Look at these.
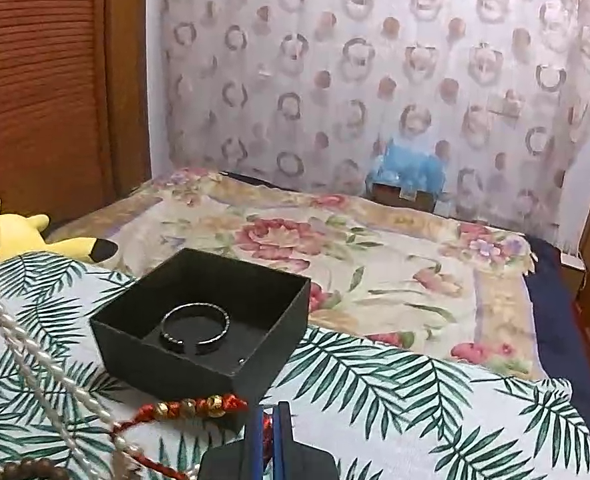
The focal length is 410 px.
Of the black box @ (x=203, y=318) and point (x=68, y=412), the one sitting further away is the black box @ (x=203, y=318).
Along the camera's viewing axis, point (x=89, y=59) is 1.170 m out.
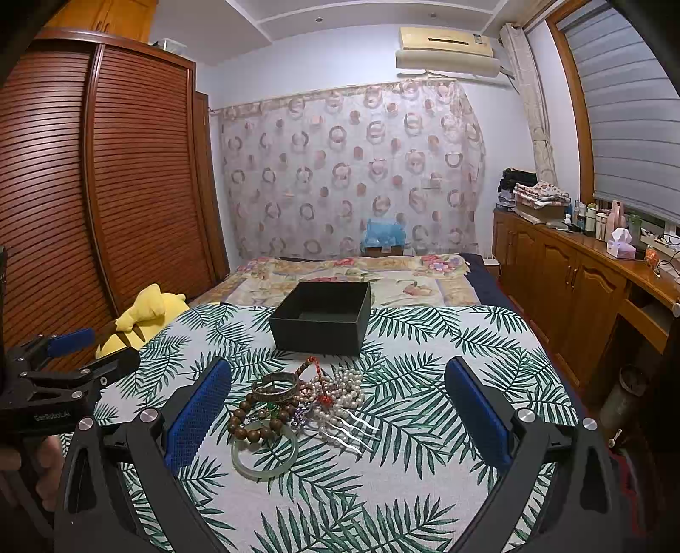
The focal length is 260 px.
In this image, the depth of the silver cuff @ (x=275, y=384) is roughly 0.313 m.
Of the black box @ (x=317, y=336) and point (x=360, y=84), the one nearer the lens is the black box @ (x=317, y=336).
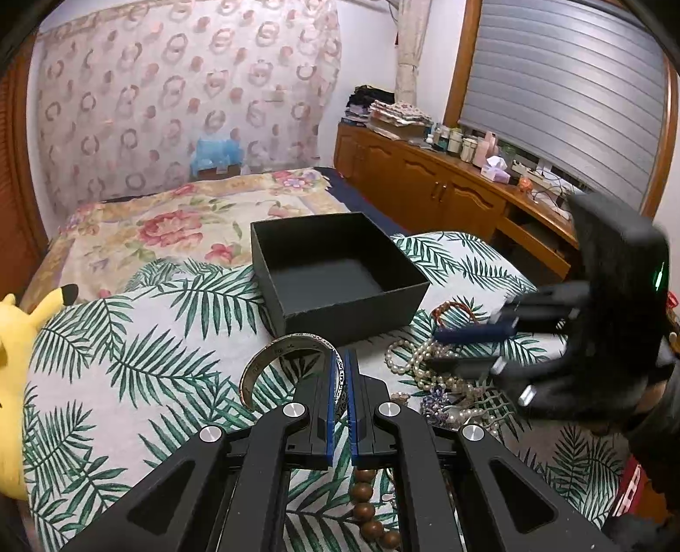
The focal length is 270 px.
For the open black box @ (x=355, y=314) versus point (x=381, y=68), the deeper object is point (x=381, y=68).
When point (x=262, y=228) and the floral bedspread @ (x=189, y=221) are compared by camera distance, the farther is the floral bedspread @ (x=189, y=221).
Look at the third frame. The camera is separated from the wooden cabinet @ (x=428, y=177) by 1.405 m.
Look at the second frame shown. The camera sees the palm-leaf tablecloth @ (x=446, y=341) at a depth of 0.356 m.
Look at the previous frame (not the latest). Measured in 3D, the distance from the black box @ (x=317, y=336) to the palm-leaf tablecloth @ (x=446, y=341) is 0.188 m.
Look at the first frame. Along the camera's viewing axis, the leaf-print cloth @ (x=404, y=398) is 0.293 m out.
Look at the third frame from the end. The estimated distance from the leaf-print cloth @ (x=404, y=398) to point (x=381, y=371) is 0.032 m.
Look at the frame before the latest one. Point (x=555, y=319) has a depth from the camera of 1.094 m.
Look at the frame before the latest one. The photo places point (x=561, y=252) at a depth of 1.023 m.
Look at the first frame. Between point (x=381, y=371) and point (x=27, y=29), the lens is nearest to point (x=381, y=371).
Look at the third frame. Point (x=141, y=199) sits 0.967 m from the camera.
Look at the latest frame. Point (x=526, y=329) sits 0.159 m from the camera.
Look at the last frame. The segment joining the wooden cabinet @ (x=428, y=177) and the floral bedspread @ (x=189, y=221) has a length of 1.243 m.
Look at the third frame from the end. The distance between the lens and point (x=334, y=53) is 1.906 m.
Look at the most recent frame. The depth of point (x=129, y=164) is 1.298 m.
